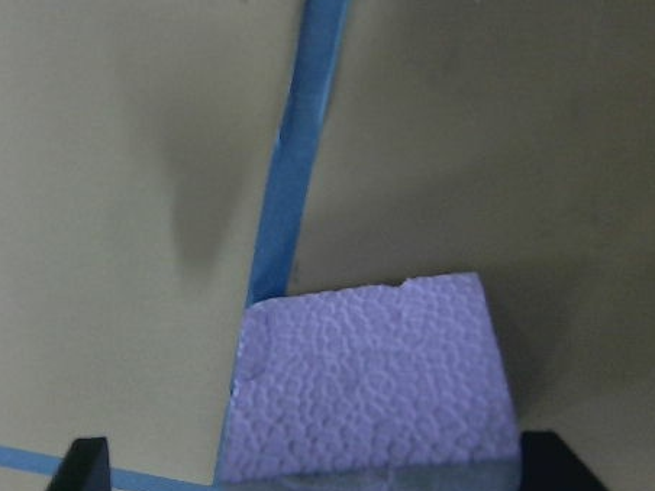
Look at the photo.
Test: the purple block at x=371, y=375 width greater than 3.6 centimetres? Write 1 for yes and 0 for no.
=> 1
